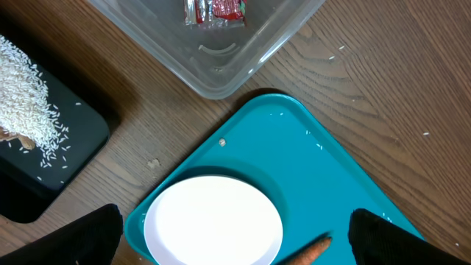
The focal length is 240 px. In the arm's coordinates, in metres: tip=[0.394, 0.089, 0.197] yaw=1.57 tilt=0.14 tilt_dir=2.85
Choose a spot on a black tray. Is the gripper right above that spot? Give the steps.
Black tray: at (28, 193)
Spot straight below the gripper: (228, 108)
Gap right in the picture ≈ -0.263 m
Gap up in the picture ≈ -0.112 m
Picture right, in the arm's axes = (cos(yaw), sin(yaw)) = (cos(1.57), sin(1.57)) = (0.001, 1.000)
Picture up, in the arm's axes = (-sin(yaw), cos(yaw)) = (-1.000, 0.001)
Move = gap right × picture right + gap up × picture up = -0.263 × (0.001, 1.000) + (-0.112) × (-1.000, 0.001) = (0.112, -0.263) m
Goal = tip + move = (0.394, 0.089) + (0.112, -0.263) = (0.506, -0.174) m
Distance to move = √(0.112² + (-0.263)²) = 0.286 m
Lined up (within 0.02 m)? 0.286 ≥ 0.02, so no
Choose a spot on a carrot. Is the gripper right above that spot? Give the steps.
Carrot: at (318, 247)
Spot straight below the gripper: (228, 108)
Gap right in the picture ≈ 0.129 m
Gap up in the picture ≈ -0.202 m
Picture right, in the arm's axes = (cos(yaw), sin(yaw)) = (cos(1.57), sin(1.57)) = (0.001, 1.000)
Picture up, in the arm's axes = (-sin(yaw), cos(yaw)) = (-1.000, 0.001)
Move = gap right × picture right + gap up × picture up = 0.129 × (0.001, 1.000) + (-0.202) × (-1.000, 0.001) = (0.202, 0.129) m
Goal = tip + move = (0.394, 0.089) + (0.202, 0.129) = (0.596, 0.218) m
Distance to move = √(0.202² + 0.129²) = 0.240 m
Lined up (within 0.02 m)? 0.240 ≥ 0.02, so no
